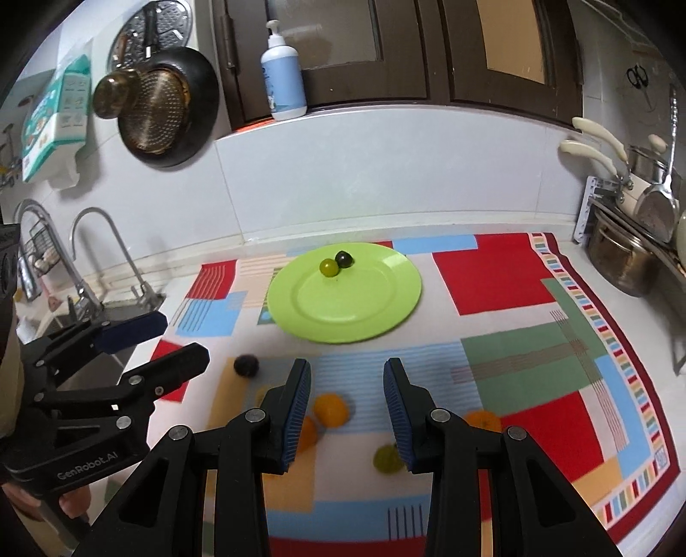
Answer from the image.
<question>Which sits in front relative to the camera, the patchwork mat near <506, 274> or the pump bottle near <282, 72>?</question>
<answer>The pump bottle.</answer>
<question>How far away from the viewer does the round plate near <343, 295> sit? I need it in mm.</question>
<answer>Roughly 378 mm.</answer>
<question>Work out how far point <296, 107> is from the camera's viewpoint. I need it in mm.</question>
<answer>Roughly 333 mm.</answer>
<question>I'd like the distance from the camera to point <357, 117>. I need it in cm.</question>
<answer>Roughly 33.5 cm.</answer>
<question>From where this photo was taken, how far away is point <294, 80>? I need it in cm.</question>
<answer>Roughly 30.1 cm.</answer>
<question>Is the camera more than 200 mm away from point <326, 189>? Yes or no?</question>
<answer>Yes.</answer>
